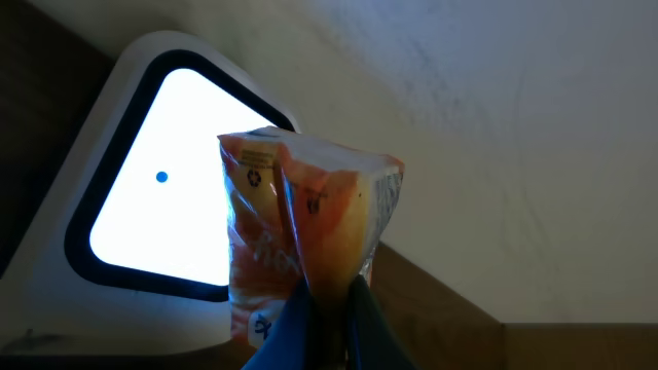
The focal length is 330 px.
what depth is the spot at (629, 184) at Roughly 0.24 meters.
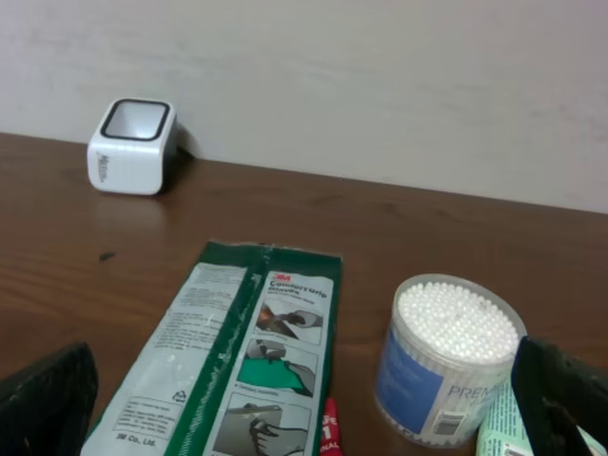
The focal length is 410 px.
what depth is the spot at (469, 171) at Roughly 0.60 meters.
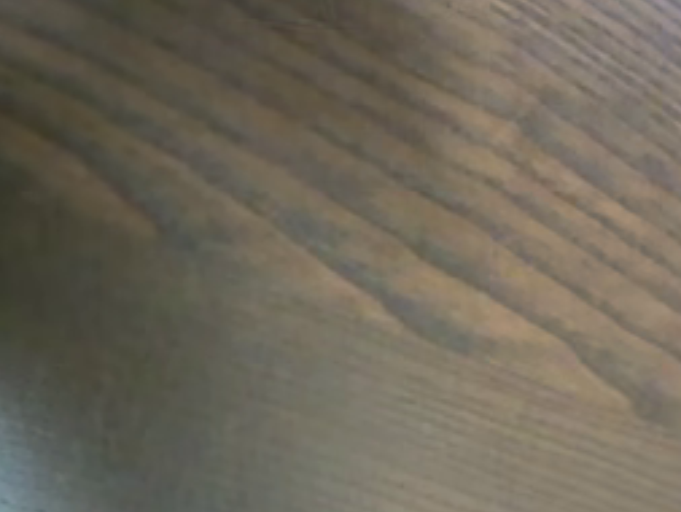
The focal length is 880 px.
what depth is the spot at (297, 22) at Roughly 0.24 meters.
